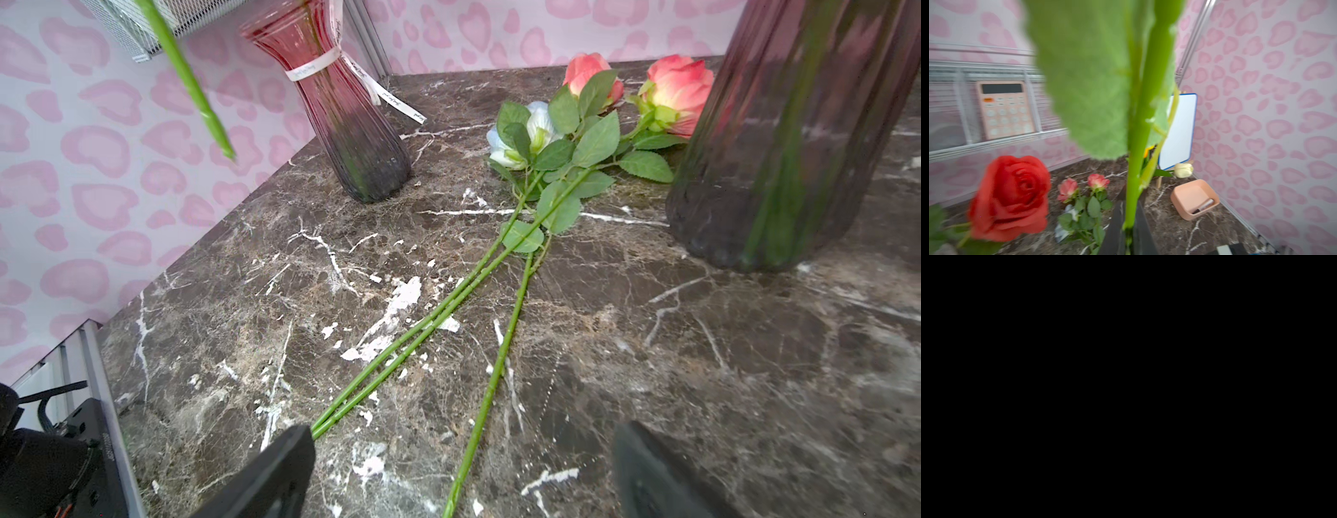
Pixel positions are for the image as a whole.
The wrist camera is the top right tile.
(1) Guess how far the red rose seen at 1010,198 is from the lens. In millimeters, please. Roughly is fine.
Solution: Approx. 133 mm
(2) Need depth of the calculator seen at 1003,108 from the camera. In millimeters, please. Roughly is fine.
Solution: Approx. 316 mm
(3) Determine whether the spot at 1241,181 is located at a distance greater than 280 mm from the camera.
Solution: Yes
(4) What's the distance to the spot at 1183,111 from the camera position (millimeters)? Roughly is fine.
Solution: Approx. 602 mm
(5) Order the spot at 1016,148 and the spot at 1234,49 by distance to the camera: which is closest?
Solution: The spot at 1016,148
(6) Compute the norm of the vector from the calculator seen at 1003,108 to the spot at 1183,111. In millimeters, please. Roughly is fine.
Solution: Approx. 585 mm
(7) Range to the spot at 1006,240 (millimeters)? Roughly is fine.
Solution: Approx. 123 mm
